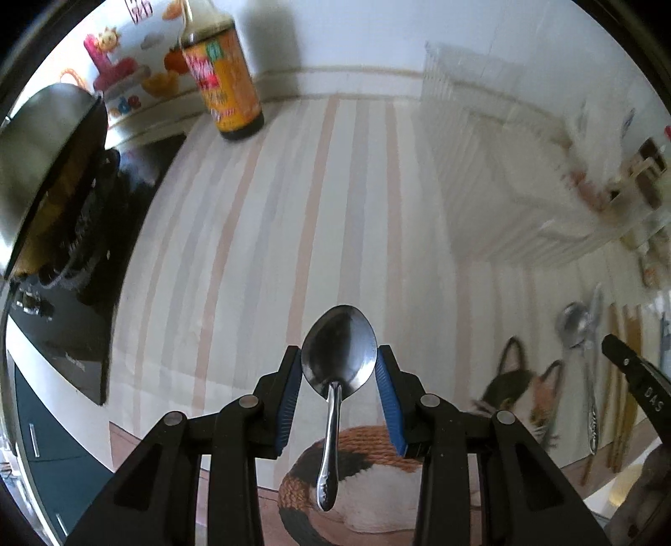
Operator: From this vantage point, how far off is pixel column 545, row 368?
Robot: 0.179m
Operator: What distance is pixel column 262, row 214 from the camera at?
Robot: 0.238m
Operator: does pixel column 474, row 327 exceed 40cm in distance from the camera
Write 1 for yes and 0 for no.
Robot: 0
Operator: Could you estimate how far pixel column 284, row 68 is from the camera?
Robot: 0.264m
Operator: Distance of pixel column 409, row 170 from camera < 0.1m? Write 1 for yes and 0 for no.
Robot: 0
